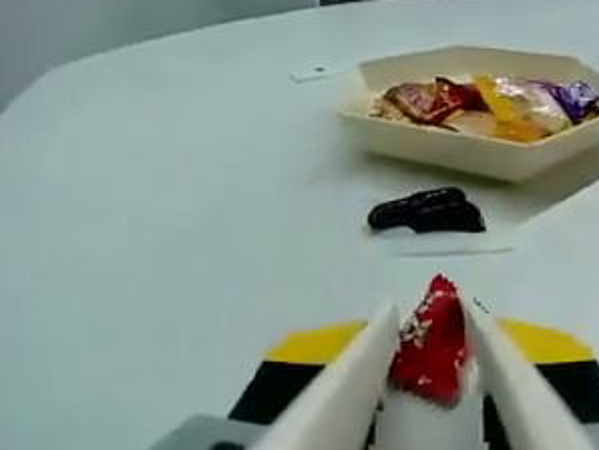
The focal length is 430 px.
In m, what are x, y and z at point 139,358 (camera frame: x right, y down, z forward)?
(-0.068, 0.056, 0.160)

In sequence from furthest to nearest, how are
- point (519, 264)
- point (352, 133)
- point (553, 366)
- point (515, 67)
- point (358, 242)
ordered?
point (515, 67)
point (352, 133)
point (358, 242)
point (519, 264)
point (553, 366)

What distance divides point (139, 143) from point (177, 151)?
5.2cm

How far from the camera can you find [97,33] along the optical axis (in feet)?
6.973

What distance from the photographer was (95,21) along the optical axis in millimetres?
2084

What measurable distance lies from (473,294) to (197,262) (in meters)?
0.127

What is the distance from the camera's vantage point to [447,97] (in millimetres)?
264

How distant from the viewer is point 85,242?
0.234 m

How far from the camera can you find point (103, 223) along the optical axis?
0.816 feet

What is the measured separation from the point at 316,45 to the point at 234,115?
0.890ft

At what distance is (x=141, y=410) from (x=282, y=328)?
66 millimetres

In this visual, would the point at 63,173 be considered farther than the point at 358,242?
Yes

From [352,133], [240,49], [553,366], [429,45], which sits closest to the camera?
[553,366]

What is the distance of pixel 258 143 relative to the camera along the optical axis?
30.9 cm

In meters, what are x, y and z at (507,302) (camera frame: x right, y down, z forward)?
(0.078, 0.033, 0.149)

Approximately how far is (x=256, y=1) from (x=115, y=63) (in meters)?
0.432

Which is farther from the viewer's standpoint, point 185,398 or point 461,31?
point 461,31

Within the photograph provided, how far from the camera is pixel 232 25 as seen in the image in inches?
33.97

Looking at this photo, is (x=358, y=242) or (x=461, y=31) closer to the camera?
(x=358, y=242)

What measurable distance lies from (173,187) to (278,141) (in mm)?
85

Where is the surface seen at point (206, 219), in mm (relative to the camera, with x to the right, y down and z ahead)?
(-53, -1, 235)

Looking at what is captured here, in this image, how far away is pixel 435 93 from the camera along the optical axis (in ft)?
0.860

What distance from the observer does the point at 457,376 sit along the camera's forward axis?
12.5 cm
